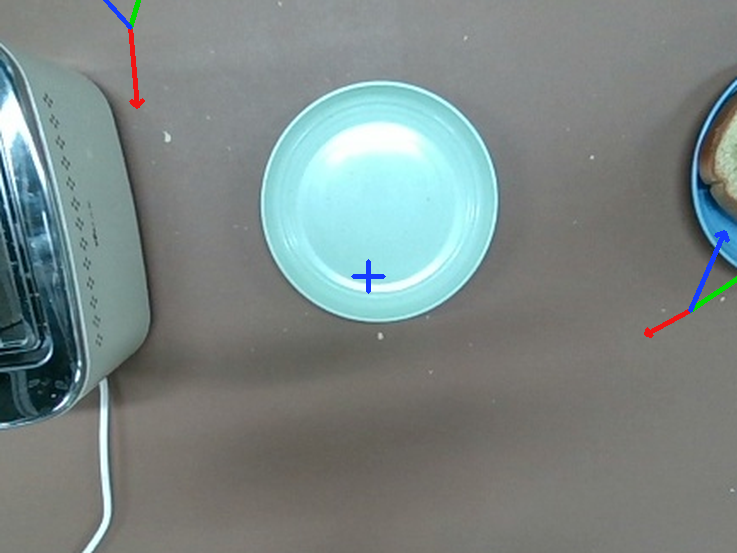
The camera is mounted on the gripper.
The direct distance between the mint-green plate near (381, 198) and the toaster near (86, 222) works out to 24.7 cm.
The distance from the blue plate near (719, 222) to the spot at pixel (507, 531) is 34.3 cm.
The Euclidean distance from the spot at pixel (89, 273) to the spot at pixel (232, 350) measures 18.7 cm.
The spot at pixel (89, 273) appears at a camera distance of 43.5 cm.
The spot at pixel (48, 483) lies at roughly 60.4 cm from the camera.
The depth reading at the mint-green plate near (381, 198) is 58.0 cm.
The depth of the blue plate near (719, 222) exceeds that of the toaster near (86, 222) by 15.4 cm.
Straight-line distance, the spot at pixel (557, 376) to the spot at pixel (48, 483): 49.4 cm.
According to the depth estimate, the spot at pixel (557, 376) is 61.7 cm from the camera.
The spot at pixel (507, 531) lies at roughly 63.7 cm from the camera.
